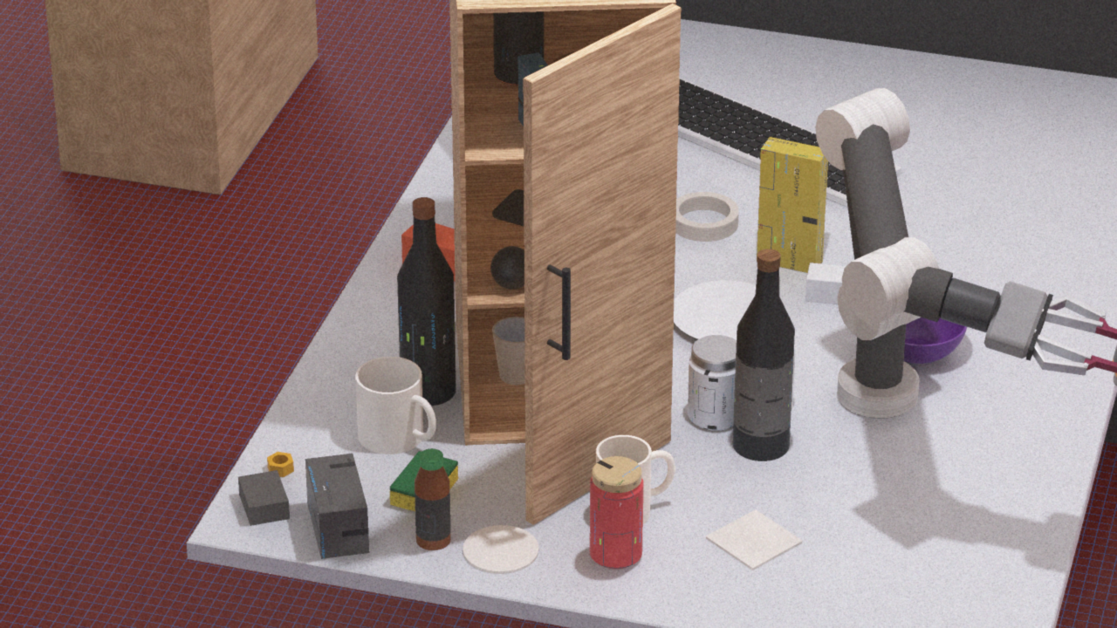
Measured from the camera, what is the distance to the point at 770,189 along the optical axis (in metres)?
4.854

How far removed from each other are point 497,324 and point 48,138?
2.178 metres

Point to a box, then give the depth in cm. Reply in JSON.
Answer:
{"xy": [792, 202], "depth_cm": 485.1}

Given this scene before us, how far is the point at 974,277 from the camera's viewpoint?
16.062ft

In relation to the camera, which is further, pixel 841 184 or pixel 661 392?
pixel 841 184

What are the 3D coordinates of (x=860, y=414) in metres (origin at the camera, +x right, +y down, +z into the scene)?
(0.408, 0.136, 4.603)

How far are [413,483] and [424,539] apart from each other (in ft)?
0.340

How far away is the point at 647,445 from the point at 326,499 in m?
0.419

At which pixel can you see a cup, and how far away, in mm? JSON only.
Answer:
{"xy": [510, 349], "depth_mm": 4615}

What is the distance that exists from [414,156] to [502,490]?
215.2 centimetres

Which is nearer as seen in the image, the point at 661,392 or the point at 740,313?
the point at 661,392

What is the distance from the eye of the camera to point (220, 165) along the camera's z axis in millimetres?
6386

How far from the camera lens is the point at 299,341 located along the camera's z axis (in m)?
6.007

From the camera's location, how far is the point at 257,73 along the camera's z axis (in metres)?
6.514

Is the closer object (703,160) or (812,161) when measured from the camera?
(812,161)

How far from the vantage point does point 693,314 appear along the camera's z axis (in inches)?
189.17

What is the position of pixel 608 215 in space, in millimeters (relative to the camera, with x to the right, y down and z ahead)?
(63, -124, 4251)

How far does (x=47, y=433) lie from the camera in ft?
18.938

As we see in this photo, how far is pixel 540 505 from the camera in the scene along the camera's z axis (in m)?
4.392
